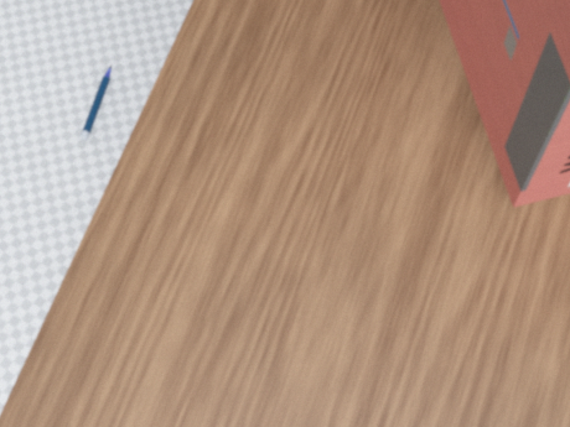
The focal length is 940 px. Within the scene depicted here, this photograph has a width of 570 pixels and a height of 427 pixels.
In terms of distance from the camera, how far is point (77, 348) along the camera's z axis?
302 mm

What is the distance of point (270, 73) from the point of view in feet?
1.113

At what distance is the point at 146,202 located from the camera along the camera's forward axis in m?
0.321

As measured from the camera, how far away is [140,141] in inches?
13.00

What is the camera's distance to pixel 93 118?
95.8 cm

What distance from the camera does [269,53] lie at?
1.123 feet

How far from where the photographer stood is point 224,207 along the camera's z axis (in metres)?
0.320

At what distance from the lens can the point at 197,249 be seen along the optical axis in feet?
1.030

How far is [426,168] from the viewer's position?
322 mm
